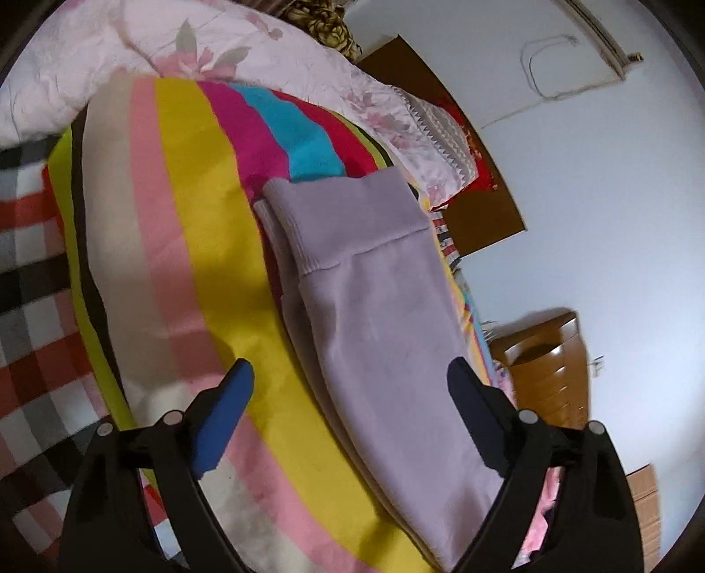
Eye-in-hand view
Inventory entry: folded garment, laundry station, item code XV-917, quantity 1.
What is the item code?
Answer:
The item code is XV-917.
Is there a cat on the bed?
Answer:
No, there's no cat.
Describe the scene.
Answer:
A folded pale purple garment lies on a bed with a colorful striped cover. Floral and checkered fabrics are also visible, with wooden furniture against a pale wall. Two dark gripper fingers reach in from the bottom of the view.
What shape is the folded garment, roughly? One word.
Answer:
Rectangular
Between the striped blanket at <190, 247> and the spot at pixel <539, 160>, what's closest to the camera?
Answer:
The striped blanket at <190, 247>.
